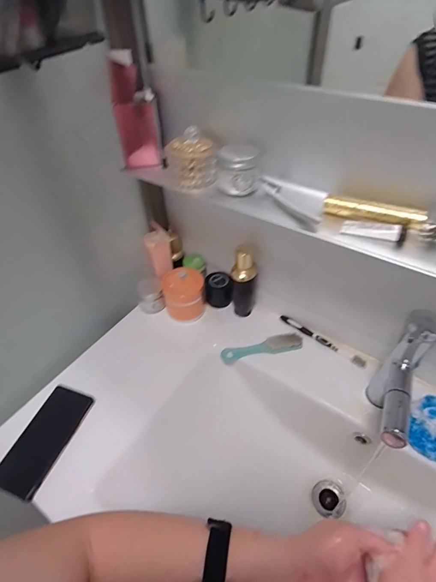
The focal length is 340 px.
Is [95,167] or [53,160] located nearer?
[53,160]

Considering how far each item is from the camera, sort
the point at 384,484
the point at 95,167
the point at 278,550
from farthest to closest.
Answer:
the point at 384,484, the point at 95,167, the point at 278,550

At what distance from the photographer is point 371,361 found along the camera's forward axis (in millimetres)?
637

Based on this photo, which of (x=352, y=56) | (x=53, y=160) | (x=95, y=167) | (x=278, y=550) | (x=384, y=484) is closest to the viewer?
(x=278, y=550)

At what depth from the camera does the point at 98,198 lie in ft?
1.858

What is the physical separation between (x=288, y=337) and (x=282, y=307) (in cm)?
7.5

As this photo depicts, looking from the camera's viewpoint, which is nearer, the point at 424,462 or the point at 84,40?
the point at 84,40

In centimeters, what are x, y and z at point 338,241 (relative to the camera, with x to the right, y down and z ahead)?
(14.9, -6.1, 42.2)

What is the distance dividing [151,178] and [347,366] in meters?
0.496

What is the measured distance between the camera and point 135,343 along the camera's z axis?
2.330 ft

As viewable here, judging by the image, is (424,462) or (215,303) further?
(215,303)

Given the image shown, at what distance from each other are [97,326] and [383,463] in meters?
0.594

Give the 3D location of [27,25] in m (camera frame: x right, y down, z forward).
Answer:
(-0.168, -0.235, 0.302)

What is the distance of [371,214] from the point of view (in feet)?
1.392

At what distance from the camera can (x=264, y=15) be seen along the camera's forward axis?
0.749m

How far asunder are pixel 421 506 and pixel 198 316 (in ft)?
1.663

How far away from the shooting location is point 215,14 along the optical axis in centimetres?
62.5

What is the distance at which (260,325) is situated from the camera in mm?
737

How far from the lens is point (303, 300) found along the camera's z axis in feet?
2.340

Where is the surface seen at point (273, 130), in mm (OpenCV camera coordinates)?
(85, -242, 518)

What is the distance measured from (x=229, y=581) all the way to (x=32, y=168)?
51.2cm

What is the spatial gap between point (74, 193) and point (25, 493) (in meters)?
0.450

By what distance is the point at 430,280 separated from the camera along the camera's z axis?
0.601m
